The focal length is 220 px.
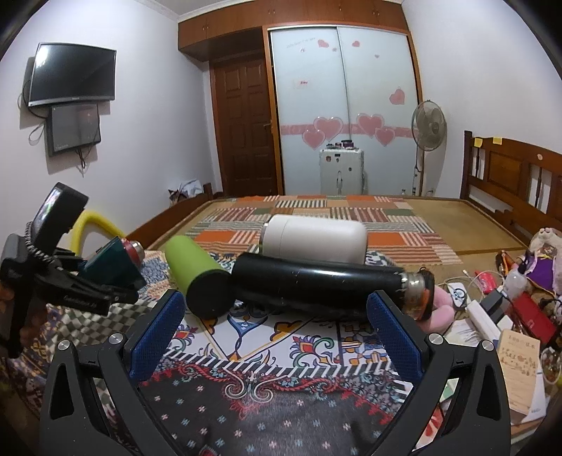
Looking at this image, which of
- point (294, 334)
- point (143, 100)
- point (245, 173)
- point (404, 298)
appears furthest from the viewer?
point (245, 173)

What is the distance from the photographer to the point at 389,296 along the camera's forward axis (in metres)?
0.17

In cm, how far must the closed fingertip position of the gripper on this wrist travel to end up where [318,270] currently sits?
9.0

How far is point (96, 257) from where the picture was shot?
18.1 centimetres

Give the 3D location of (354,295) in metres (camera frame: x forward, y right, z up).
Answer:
(0.186, 0.074, -0.058)

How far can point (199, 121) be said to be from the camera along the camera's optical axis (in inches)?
93.33

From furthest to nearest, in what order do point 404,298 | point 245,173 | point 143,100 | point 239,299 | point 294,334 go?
1. point 245,173
2. point 143,100
3. point 239,299
4. point 294,334
5. point 404,298

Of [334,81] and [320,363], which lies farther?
[334,81]

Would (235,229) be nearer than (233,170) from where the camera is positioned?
Yes

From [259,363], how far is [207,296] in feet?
0.30

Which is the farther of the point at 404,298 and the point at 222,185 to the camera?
the point at 222,185

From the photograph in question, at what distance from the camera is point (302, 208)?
113.2 centimetres

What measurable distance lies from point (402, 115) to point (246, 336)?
229.9 cm

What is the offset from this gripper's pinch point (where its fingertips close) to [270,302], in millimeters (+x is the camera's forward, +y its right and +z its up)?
(93, -5, -38)

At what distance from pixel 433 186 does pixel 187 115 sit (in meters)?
2.72

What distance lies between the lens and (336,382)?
0.489ft

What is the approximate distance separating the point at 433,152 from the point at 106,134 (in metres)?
2.65

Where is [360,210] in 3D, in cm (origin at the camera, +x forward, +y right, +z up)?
(104.0, 43.7, 11.0)

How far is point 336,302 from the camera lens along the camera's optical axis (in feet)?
0.63

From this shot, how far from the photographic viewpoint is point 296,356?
0.598ft

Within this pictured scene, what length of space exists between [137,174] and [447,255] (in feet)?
6.54

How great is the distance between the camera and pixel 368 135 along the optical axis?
181.2 cm

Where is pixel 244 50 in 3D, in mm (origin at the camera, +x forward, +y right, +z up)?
(2021, -388, 2327)

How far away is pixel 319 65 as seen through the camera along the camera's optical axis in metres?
1.61

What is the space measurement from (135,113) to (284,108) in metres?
1.38

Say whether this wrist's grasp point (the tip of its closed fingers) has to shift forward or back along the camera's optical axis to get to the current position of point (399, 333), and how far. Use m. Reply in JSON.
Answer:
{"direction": "back", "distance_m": 0.055}

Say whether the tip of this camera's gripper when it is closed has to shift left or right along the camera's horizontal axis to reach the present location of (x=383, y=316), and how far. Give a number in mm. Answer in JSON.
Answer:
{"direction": "right", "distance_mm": 52}
